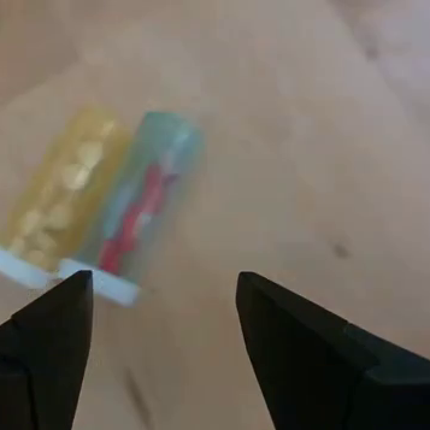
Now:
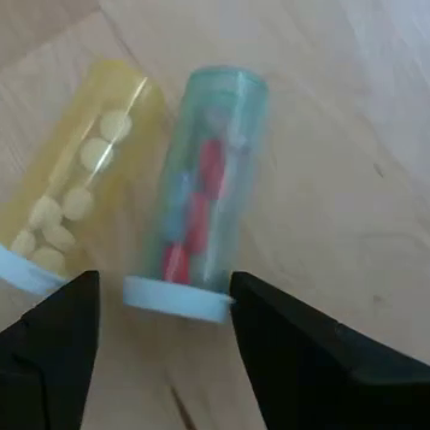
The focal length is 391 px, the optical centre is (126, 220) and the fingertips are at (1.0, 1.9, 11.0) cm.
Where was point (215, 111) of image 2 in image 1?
[154, 145]
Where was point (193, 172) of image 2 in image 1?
[132, 192]
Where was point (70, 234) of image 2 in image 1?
[52, 239]
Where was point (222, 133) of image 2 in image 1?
[159, 163]
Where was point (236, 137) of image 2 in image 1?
[169, 166]
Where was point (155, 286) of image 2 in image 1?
[98, 276]
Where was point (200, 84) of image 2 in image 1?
[146, 124]
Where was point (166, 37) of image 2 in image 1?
[131, 82]
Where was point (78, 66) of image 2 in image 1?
[63, 105]
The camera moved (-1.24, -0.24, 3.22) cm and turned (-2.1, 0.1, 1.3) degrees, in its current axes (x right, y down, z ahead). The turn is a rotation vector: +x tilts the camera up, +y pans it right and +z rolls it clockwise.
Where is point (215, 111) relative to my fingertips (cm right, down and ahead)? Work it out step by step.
Same point in image 1: (154, 145)
Lens distortion: small
Corrected for the turn = (154, 145) rotated by (2.1, -0.1, -1.3) degrees = (152, 129)
Parallax in x = 152 - 215 = -63 px
Pixels from centre = 152 - 126 = 26 px
Depth = (focal length × move right - pixels from centre × move ahead) / parallax = (391 × (-1.24) - 26 × 3.22) / (-63) = (-484.84 - 83.72) / (-63) = -568.56 / (-63) = 9.0 cm
Right of the camera = (x - centre x) × depth / focal length = (215 - 126) × 9.0 / 391 = 2.0 cm
Down from the camera = (y - centre y) × depth / focal length = (111 - 220) × 9.0 / 391 = -2.5 cm
Offset = (right, down, depth) - fingertips = (2.0, -2.5, 9.0) - (1.0, 1.9, 11.0) = (1.0, -4.4, -2.0) cm
Between the fingers? no
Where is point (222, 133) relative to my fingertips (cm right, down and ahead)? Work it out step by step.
Same point in image 1: (159, 163)
Lens distortion: small
Corrected for the turn = (159, 163) rotated by (2.1, -0.1, -1.3) degrees = (157, 148)
Parallax in x = 157 - 222 = -65 px
Pixels from centre = 157 - 126 = 31 px
Depth = (focal length × move right - pixels from centre × move ahead) / parallax = (391 × (-1.24) - 31 × 3.22) / (-65) = (-484.84 - 99.82) / (-65) = -584.66 / (-65) = 9.0 cm
Right of the camera = (x - centre x) × depth / focal length = (222 - 126) × 9.0 / 391 = 2.2 cm
Down from the camera = (y - centre y) × depth / focal length = (133 - 220) × 9.0 / 391 = -2.0 cm
Offset = (right, down, depth) - fingertips = (2.2, -2.0, 9.0) - (1.0, 1.9, 11.0) = (1.2, -3.9, -2.0) cm
Between the fingers? no
